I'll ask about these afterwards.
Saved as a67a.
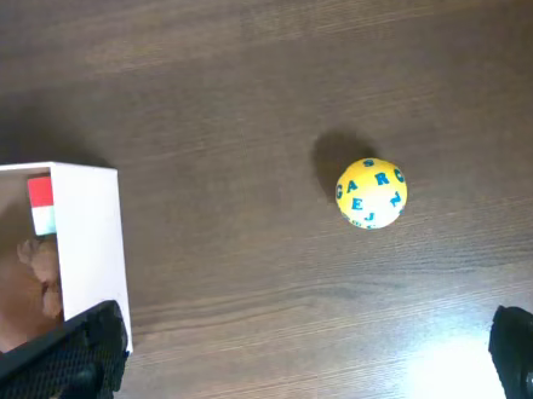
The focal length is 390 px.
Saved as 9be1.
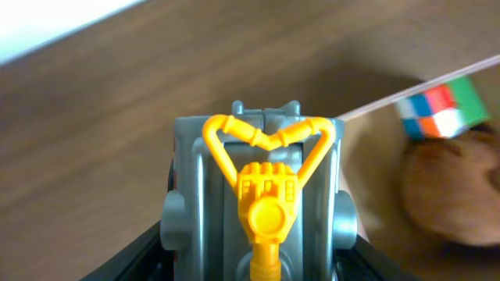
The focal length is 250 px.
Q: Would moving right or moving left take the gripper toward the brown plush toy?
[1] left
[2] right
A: 2
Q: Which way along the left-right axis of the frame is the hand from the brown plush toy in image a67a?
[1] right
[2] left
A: 1
